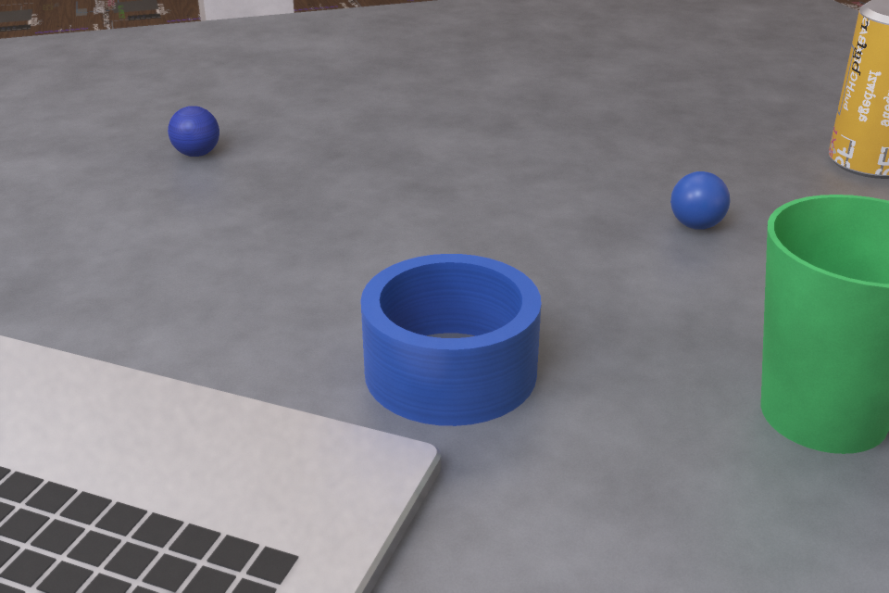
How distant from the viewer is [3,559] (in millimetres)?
427

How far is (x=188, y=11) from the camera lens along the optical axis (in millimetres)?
3237

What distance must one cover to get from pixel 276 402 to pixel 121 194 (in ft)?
0.960

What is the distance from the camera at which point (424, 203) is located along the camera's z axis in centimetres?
73.8

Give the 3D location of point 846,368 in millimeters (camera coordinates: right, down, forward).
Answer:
(187, 33, 469)

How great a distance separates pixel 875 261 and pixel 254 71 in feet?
2.116

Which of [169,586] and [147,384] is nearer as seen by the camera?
[169,586]

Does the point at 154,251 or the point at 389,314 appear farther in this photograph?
the point at 154,251

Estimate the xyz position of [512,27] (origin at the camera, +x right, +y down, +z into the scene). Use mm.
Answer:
(74, -292, 1098)

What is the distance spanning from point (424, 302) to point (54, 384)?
204 mm

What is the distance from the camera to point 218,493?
46.2 cm

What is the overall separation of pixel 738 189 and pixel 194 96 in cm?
48.9

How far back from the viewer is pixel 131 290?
0.635 metres

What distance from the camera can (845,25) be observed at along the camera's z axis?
1.103 meters

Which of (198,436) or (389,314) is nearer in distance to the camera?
(198,436)

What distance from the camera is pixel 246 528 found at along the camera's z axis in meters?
0.443

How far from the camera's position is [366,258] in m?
0.669
